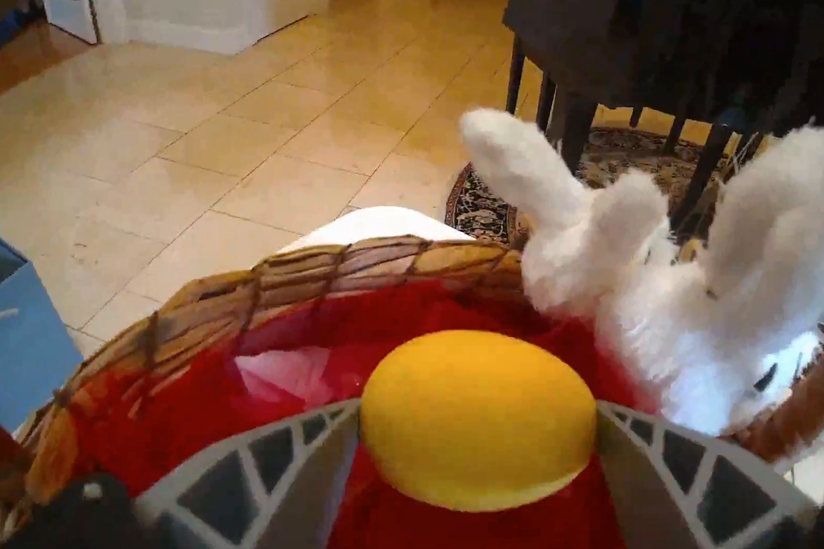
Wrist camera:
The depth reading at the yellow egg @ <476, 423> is 10.2 centimeters.
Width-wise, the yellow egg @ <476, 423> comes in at 5.1 centimeters.
